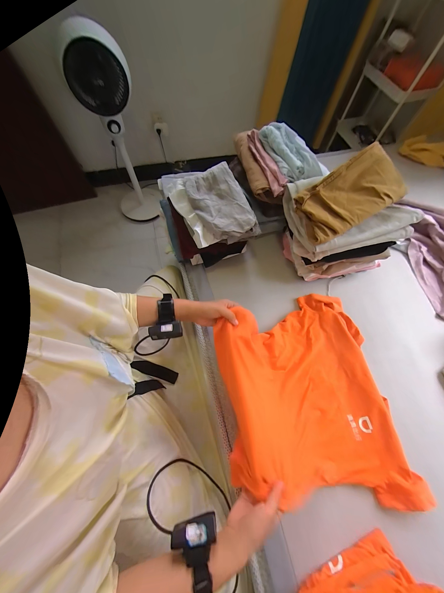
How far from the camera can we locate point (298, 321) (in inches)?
23.57

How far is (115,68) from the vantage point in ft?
2.705

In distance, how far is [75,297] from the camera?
0.984ft

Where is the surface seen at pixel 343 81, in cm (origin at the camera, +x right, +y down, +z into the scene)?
(76.1, -134.6, 125.6)

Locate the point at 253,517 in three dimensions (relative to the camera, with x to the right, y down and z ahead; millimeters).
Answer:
(54, 378, 343)

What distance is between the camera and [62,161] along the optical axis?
1.357 meters

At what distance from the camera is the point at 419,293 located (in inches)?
26.20

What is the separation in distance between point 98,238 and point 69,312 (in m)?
1.303

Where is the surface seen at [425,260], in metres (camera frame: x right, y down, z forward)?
(0.730, -0.129, 0.721)

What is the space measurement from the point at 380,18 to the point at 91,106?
4.884 feet

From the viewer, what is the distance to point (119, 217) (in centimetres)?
145.6

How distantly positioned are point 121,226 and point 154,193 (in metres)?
0.379

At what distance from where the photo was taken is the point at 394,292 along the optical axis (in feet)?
2.207

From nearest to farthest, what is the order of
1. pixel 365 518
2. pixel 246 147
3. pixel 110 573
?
pixel 110 573 < pixel 365 518 < pixel 246 147

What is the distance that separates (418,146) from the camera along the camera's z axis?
930 mm

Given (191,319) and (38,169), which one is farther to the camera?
(38,169)

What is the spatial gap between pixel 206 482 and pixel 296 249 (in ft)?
2.133

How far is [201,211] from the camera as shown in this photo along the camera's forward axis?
0.536 m

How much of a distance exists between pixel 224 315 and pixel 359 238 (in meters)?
0.378

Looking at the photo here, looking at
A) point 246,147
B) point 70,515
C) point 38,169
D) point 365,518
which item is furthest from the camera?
point 38,169

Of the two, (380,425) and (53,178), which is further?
(53,178)

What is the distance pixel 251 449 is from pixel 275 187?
645mm

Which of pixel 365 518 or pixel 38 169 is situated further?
pixel 38 169
